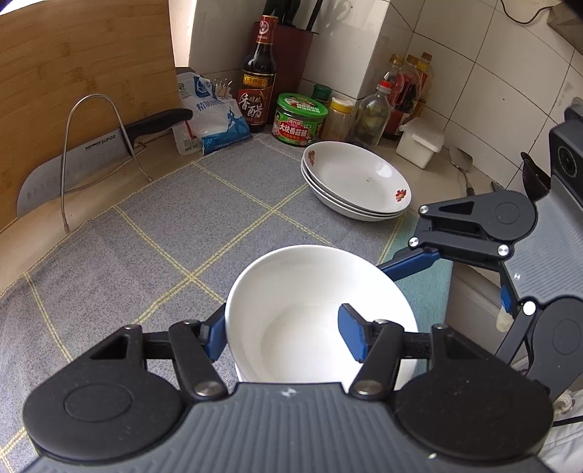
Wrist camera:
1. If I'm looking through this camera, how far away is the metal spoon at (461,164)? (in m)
0.707m
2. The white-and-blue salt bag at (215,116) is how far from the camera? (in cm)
42.0cm
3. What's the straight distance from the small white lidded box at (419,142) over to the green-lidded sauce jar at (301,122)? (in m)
0.305m
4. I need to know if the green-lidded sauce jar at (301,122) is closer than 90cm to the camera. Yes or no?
yes
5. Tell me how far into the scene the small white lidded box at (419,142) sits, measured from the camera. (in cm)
56.6cm
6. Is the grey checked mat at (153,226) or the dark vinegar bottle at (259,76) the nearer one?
the grey checked mat
